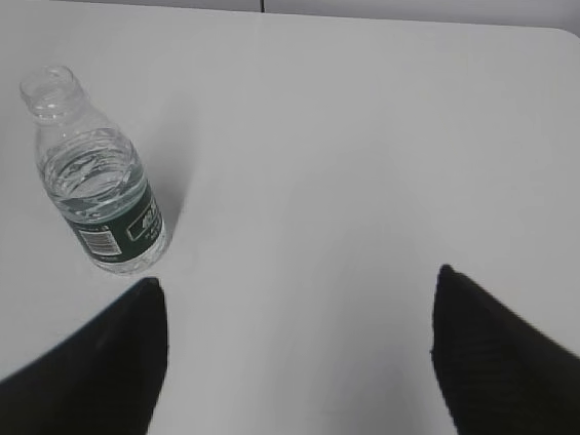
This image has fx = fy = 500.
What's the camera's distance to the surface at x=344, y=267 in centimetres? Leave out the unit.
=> 40.6
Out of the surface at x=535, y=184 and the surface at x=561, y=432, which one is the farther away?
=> surface at x=535, y=184
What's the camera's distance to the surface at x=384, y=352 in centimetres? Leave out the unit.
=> 36.7
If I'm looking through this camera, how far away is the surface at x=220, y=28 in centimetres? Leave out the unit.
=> 58.4
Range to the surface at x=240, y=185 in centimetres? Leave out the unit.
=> 45.5
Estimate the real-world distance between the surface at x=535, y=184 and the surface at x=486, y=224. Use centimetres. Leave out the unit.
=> 7.0
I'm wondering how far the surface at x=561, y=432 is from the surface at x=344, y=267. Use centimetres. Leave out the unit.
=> 33.9
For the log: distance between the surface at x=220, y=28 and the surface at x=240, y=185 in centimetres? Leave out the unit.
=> 23.4
